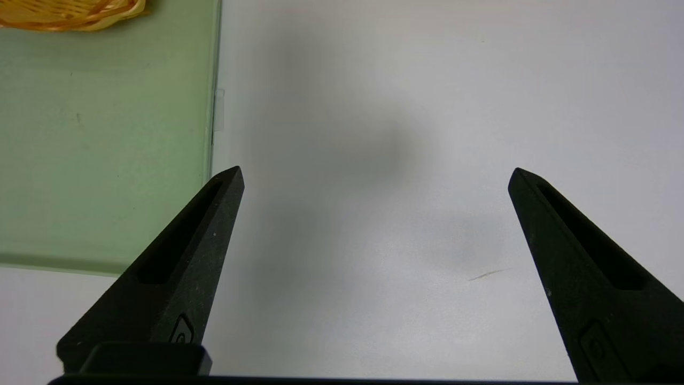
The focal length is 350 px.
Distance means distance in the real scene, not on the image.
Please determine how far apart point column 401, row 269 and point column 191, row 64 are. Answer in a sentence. The Euclidean distance from point column 401, row 269 to point column 191, row 64 measures 8.4 in.
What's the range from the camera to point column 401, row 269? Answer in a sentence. The camera sees point column 401, row 269 at a depth of 9.6 in.
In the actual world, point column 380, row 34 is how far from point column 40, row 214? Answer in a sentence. The distance separating point column 380, row 34 and point column 40, row 214 is roughly 11.3 in.
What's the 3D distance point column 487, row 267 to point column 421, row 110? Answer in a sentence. The estimated distance from point column 421, row 110 to point column 487, row 267 is 4.6 in.
